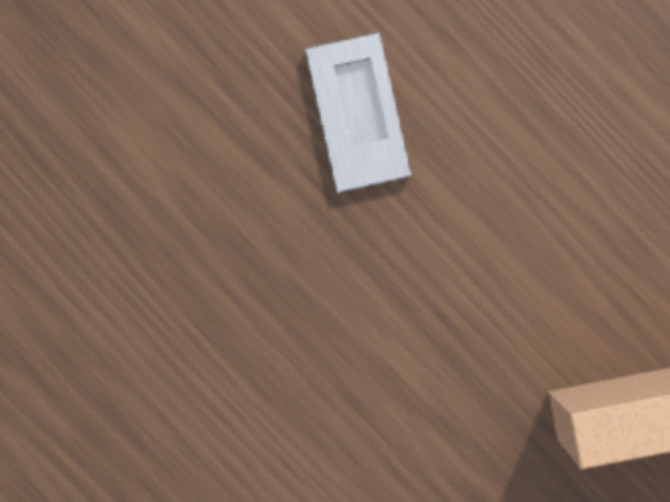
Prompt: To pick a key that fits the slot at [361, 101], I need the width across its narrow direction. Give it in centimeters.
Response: 2

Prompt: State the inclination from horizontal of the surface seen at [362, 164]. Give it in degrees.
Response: 0

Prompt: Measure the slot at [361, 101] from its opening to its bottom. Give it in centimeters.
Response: 1

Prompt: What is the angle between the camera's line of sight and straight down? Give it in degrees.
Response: 2

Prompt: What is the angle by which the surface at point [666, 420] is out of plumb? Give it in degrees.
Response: 90

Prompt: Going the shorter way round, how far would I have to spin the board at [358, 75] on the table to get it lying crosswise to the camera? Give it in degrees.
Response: 78

